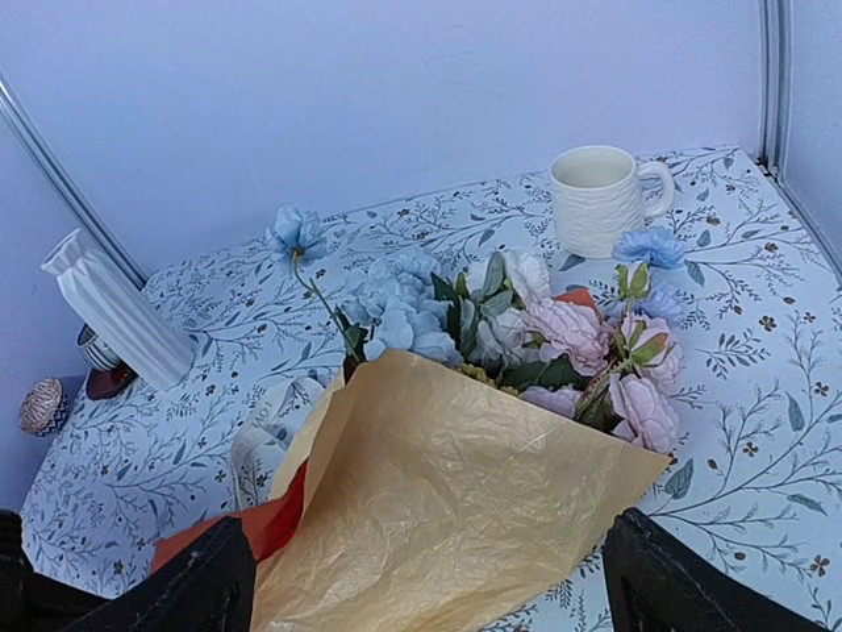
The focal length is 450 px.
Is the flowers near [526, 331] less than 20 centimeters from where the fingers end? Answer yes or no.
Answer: no
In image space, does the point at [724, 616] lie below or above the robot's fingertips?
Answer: below
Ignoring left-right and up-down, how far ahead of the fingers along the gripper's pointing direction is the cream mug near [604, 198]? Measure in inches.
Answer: 12.9 inches
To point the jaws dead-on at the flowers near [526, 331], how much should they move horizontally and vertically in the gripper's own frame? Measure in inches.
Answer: right: 3.0 inches, then down: 2.5 inches
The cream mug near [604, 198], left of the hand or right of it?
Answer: right
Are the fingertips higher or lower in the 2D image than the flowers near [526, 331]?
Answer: lower
